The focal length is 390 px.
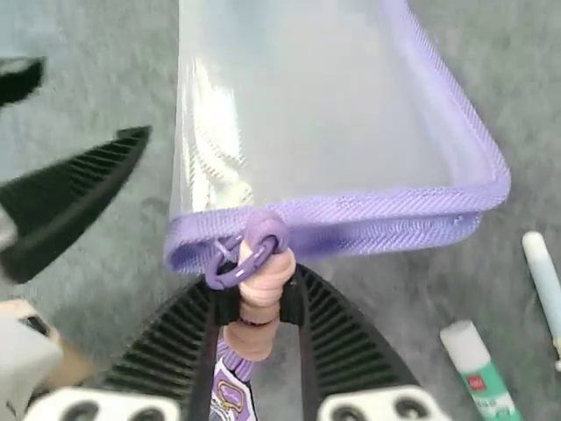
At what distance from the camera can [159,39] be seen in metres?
0.269

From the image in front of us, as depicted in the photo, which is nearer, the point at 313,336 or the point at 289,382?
the point at 313,336

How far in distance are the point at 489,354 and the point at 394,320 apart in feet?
0.194

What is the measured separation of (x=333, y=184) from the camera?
0.836 feet

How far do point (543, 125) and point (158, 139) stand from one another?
0.251 meters

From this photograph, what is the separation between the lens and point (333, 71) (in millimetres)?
267

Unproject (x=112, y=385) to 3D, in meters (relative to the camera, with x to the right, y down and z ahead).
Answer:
(-0.034, 0.034, 0.077)

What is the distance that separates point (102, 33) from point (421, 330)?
0.934ft

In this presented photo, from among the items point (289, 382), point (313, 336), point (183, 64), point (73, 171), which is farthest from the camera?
point (183, 64)

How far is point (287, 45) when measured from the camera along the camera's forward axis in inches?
10.58

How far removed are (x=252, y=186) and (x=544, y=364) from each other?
0.683 ft

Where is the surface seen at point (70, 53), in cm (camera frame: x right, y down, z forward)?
(-14.8, -10.7, 26.9)

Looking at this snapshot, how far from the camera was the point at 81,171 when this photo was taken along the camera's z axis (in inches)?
5.64

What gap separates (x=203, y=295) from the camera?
11.3cm

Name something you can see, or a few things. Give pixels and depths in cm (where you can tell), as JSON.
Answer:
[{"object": "glue stick", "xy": [478, 355], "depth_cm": 22.3}, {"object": "pouch", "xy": [333, 113], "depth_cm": 26.2}, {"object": "purple ring", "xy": [225, 267]}]

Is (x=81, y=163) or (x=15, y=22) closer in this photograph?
(x=81, y=163)

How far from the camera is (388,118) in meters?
0.261

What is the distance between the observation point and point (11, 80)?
145mm
